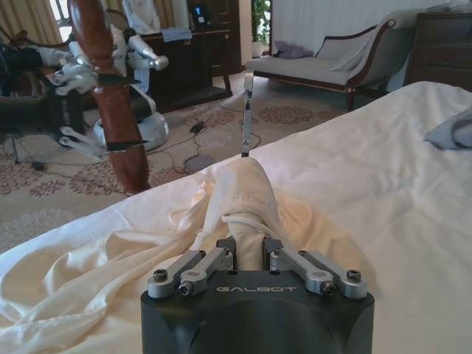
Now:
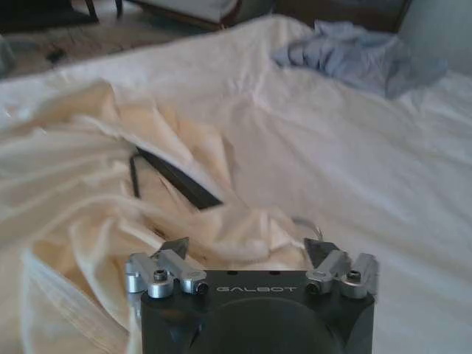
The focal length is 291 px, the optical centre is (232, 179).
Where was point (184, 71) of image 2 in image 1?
[327, 164]
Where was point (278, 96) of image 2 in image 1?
[448, 196]
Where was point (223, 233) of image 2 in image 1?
out of view
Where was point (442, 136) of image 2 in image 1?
out of view
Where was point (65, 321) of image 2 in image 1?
out of view
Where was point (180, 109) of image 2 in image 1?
[328, 215]
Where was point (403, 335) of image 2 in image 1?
out of view
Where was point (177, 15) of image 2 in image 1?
[302, 82]
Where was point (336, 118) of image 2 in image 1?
out of view
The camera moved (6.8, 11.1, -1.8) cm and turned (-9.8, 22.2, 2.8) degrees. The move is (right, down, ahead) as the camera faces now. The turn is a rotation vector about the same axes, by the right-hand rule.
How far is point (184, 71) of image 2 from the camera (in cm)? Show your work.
Match in image 1: (327, 164)
Lens distortion: small
With the camera's turn undone = (327, 164) rotated by (9.8, -22.2, -2.8) degrees = (210, 113)
Shift in y = 113 - 71 = 42 px
Pixels from centre = 113 - 179 = -66 px
Depth = (focal length * move down - pixels from centre * move ahead) / shift = (291 * 11.1 - (-66) * (-1.8)) / 42 = (3230.1 - 118.8) / 42 = 3111.3 / 42 = 74.1 cm
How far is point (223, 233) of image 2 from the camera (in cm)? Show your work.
Match in image 1: out of view, so can't triangulate
Depth by eye: about 33.4 cm
